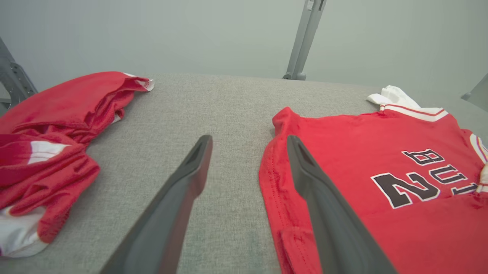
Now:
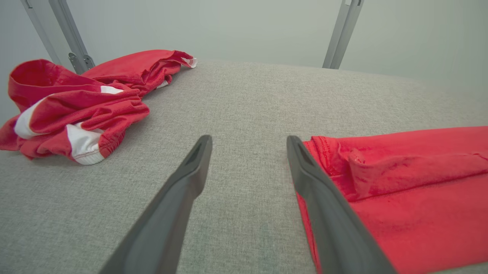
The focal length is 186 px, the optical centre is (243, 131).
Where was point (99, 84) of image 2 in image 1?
[28, 139]
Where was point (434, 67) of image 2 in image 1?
[385, 68]
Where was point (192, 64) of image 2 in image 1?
[148, 87]
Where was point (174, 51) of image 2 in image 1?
[125, 78]
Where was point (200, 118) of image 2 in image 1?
[165, 167]
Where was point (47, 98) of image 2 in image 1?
out of view
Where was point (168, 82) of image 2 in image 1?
[121, 116]
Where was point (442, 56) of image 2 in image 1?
[391, 58]
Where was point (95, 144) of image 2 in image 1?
[33, 234]
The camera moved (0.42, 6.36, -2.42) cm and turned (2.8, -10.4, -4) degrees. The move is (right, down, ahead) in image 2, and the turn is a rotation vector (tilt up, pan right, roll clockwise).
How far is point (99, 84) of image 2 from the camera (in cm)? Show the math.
Same point in image 1: (28, 139)
Lens distortion: too large to triangulate
Estimated depth: about 23.4 cm
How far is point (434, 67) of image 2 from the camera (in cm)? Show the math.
Same point in image 1: (385, 68)
Lens distortion: too large to triangulate
Estimated depth: about 69.1 cm
